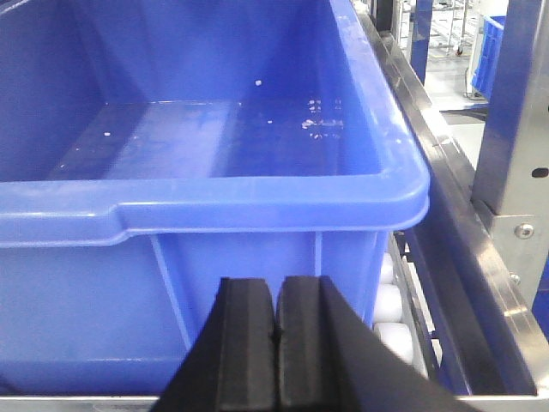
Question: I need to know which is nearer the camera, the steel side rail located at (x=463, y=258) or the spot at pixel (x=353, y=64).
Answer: the spot at pixel (x=353, y=64)

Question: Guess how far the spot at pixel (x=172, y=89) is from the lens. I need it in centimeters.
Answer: 62.3 cm

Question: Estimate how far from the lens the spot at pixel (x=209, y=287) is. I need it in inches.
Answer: 7.8 in

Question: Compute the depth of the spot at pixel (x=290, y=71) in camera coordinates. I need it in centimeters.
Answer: 60.0 cm

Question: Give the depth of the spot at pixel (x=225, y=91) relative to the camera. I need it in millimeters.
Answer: 620 mm

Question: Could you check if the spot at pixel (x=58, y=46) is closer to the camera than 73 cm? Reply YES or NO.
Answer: YES

